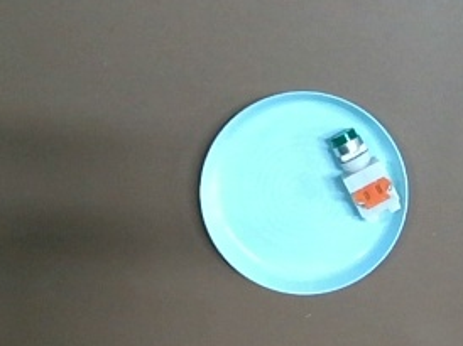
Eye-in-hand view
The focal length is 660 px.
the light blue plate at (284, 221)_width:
0.19 meters
